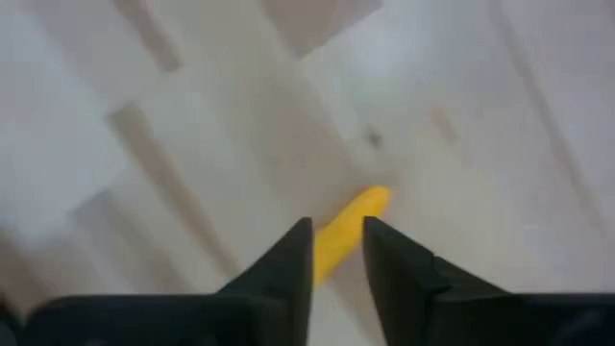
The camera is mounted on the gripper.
For this image, is the spot at (x=255, y=81) less than 0.2 m away from the camera?
(1) Yes (2) No
(1) Yes
How far back from the lens is the spot at (x=14, y=45)?
(1) 0.13 m (2) 0.24 m (3) 0.45 m
(1) 0.13 m
How far off is the spot at (x=214, y=226) from whoever took this picture?
(1) 0.15 m (2) 0.08 m
(1) 0.15 m
What's the camera's distance to the spot at (x=343, y=13)?
(1) 0.07 m (2) 0.27 m (3) 0.13 m
(3) 0.13 m
What's the distance from my viewpoint to the spot at (x=545, y=200)?
(1) 0.26 m (2) 0.15 m
(2) 0.15 m
For this image, determine the depth of the spot at (x=61, y=227).
(1) 0.33 m (2) 0.15 m (3) 0.22 m (4) 0.51 m
(2) 0.15 m
